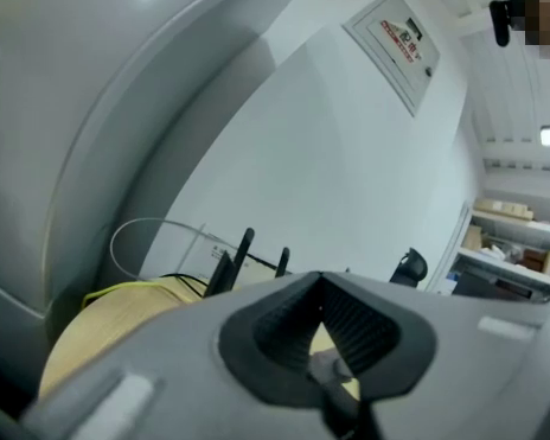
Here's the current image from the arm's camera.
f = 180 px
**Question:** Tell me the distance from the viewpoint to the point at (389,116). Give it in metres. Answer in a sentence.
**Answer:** The point at (389,116) sits 0.458 metres from the camera.

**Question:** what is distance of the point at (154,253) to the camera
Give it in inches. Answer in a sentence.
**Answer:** Seen from the camera, the point at (154,253) lies at a depth of 17.0 inches.

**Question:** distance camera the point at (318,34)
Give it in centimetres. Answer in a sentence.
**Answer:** Seen from the camera, the point at (318,34) lies at a depth of 33.2 centimetres.

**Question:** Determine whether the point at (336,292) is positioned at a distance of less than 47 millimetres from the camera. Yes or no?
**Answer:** no

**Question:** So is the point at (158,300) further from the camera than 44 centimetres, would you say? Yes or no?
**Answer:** no

